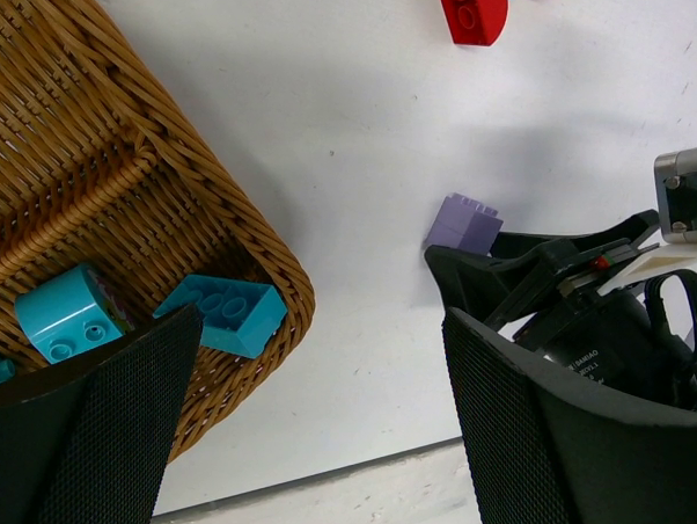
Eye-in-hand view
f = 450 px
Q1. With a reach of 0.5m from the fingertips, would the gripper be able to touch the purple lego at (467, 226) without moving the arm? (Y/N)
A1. Y.

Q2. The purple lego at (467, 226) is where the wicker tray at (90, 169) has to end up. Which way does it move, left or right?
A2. right

